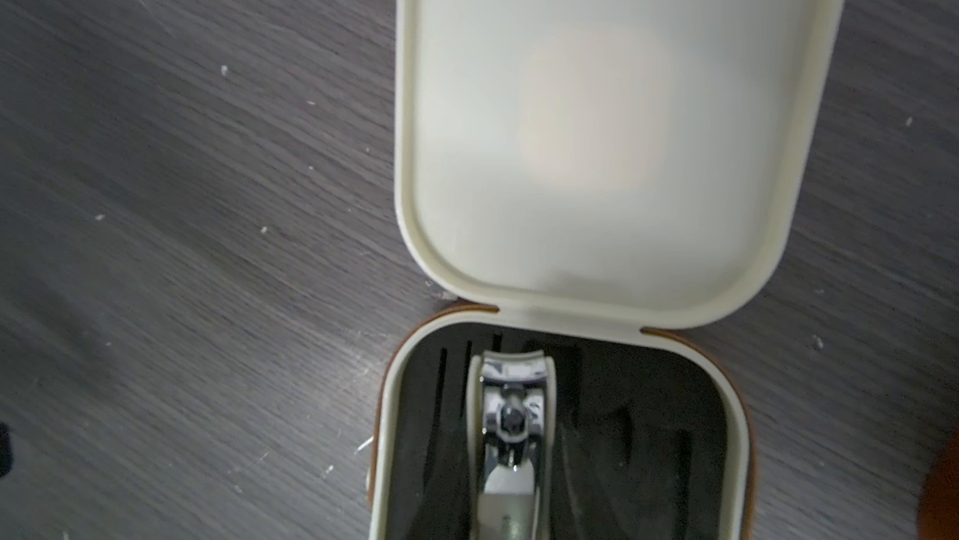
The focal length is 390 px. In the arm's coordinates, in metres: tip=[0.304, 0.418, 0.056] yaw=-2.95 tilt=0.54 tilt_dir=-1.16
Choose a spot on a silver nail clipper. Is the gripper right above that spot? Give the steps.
Silver nail clipper: at (512, 382)
Spot straight below the gripper: (527, 446)
Gap right in the image: about 0.000 m
Gap up in the image: about 0.019 m
Image right, in the arm's axes = (cos(yaw), sin(yaw)) = (cos(-2.95), sin(-2.95)) = (-0.982, -0.190)
Image up, in the arm's axes = (-sin(yaw), cos(yaw)) = (0.190, -0.982)
Move = gap right * image right + gap up * image up = 0.000 * (-0.982, -0.190) + 0.019 * (0.190, -0.982) = (0.004, -0.019) m
New position = tip + move = (0.304, 0.418) + (0.004, -0.019) = (0.308, 0.399) m
Distance to move = sqrt(0.004^2 + (-0.019)^2) = 0.019 m
Lined up (within 0.02 m)? 0.019 < 0.02, so yes
